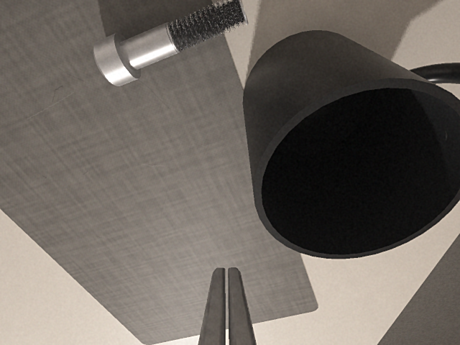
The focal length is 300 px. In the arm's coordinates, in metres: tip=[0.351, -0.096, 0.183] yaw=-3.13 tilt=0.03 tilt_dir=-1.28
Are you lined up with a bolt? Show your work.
Bolt: at (163, 41)
Spot straight below the gripper: (226, 123)
Gap right in the picture ≈ -0.032 m
Gap up in the picture ≈ 0.054 m
Picture right, in the arm's axes = (cos(yaw), sin(yaw)) = (cos(-3.13), sin(-3.13)) = (-1.000, -0.012)
Picture up, in the arm's axes = (-sin(yaw), cos(yaw)) = (0.012, -1.000)
Move = gap right × picture right + gap up × picture up = -0.032 × (-1.000, -0.012) + 0.054 × (0.012, -1.000) = (0.033, -0.054) m
New position = tip + move = (0.351, -0.096) + (0.033, -0.054) = (0.384, -0.150) m
Distance to move = √(0.033² + (-0.054)²) = 0.063 m
Lined up (within 0.02 m)? 0.063 ≥ 0.02, so no
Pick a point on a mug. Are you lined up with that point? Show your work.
Mug: at (350, 146)
Spot straight below the gripper: (226, 123)
Gap right in the picture ≈ 0.079 m
Gap up in the picture ≈ -0.010 m
Picture right, in the arm's axes = (cos(yaw), sin(yaw)) = (cos(-3.13), sin(-3.13)) = (-1.000, -0.012)
Picture up, in the arm's axes = (-sin(yaw), cos(yaw)) = (0.012, -1.000)
Move = gap right × picture right + gap up × picture up = 0.079 × (-1.000, -0.012) + (-0.010) × (0.012, -1.000) = (-0.079, 0.009) m
New position = tip + move = (0.351, -0.096) + (-0.079, 0.009) = (0.272, -0.087) m
Distance to move = √((-0.079)² + 0.009²) = 0.080 m
Lined up (within 0.02 m)? 0.080 ≥ 0.02, so no
